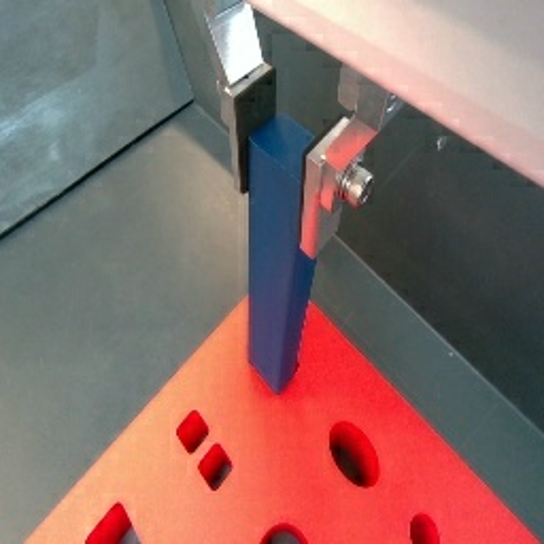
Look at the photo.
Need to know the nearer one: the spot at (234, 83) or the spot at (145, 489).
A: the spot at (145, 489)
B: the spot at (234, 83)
B
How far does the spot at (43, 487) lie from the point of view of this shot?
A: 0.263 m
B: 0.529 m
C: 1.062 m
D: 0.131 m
A
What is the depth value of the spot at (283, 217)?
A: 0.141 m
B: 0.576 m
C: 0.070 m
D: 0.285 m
A
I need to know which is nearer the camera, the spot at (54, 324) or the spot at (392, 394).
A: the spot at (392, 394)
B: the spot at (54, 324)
A
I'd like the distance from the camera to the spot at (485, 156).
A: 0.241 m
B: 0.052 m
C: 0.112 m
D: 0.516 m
A
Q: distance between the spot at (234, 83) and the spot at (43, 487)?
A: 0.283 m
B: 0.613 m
A
